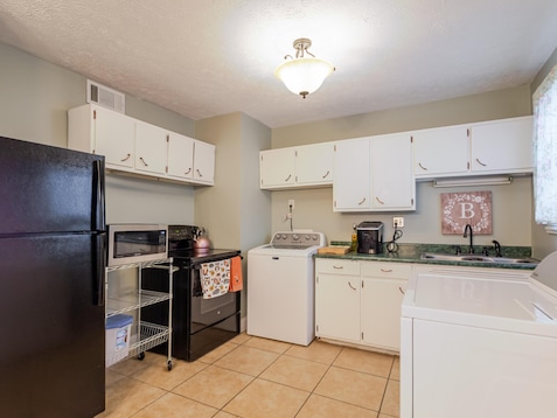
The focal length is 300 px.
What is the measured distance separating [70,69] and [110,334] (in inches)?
83.1

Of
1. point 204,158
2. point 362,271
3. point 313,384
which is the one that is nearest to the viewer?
point 313,384

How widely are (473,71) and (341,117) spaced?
138cm

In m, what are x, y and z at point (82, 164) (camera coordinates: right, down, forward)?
(-1.16, -0.27, 1.76)

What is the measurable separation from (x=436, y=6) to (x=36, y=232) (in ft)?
8.29

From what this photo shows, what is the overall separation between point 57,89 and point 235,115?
64.7 inches

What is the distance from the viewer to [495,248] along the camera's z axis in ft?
9.20

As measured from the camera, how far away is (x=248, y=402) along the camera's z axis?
6.82 feet

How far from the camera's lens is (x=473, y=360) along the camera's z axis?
1.06m

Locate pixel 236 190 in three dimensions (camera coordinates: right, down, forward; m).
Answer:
(-0.47, -0.20, 3.36)

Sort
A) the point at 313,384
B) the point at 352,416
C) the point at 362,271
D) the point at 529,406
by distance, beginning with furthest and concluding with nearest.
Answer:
1. the point at 362,271
2. the point at 313,384
3. the point at 352,416
4. the point at 529,406

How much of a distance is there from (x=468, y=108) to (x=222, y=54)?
2.43m

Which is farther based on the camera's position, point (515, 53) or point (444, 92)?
point (444, 92)

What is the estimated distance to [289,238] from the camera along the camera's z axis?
11.7 ft

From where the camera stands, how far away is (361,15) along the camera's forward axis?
1791 millimetres

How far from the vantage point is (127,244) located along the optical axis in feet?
7.50

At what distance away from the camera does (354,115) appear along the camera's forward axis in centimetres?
349

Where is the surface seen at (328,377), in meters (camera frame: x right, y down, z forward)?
(0.41, 1.36, 2.40)

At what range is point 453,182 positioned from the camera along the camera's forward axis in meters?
2.97

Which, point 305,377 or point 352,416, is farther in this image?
point 305,377

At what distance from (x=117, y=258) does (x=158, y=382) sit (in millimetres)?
1031

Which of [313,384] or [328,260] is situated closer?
[313,384]

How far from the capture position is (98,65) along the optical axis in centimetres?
235
